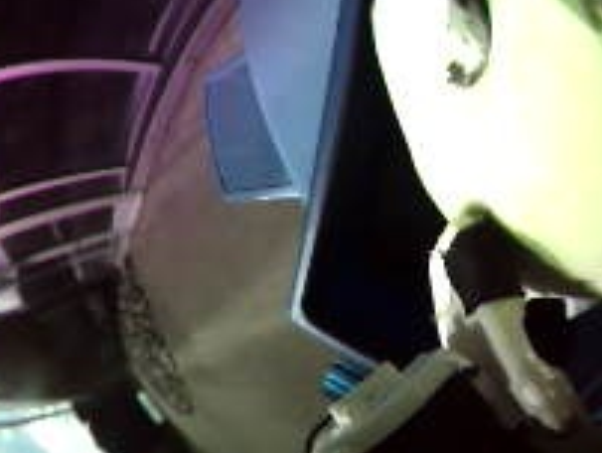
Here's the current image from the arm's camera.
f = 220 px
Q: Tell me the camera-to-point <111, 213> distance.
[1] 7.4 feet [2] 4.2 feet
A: 1
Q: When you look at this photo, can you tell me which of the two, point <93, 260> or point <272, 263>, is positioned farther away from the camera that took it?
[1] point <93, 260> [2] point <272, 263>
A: 1
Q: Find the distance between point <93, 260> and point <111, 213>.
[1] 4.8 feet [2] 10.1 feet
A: 1
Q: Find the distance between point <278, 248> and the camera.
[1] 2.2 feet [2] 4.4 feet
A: 2
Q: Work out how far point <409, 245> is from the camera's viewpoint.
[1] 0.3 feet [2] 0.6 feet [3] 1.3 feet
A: 2
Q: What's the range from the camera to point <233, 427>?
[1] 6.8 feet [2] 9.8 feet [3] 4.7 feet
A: 2
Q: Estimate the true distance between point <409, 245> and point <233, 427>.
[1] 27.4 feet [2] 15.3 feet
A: 2
